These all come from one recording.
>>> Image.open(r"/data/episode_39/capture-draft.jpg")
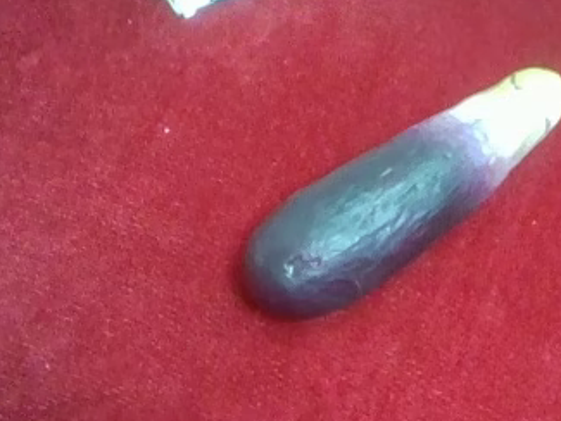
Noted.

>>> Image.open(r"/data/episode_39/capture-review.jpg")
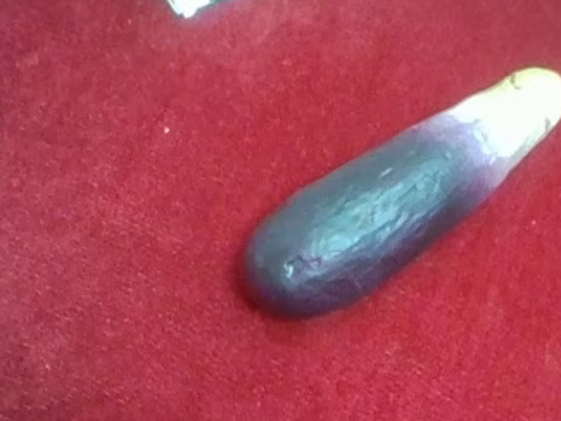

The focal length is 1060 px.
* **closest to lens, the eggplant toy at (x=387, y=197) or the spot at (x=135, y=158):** the eggplant toy at (x=387, y=197)
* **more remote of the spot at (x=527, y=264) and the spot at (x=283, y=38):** the spot at (x=283, y=38)
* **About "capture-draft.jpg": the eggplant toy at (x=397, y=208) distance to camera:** 36.5 cm
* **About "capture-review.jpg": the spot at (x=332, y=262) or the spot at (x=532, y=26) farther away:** the spot at (x=532, y=26)
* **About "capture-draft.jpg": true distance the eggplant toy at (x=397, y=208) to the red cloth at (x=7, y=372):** 15.1 cm
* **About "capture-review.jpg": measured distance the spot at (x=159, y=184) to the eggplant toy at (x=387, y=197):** 10.2 cm
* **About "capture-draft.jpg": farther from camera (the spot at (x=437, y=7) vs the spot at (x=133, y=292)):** the spot at (x=437, y=7)
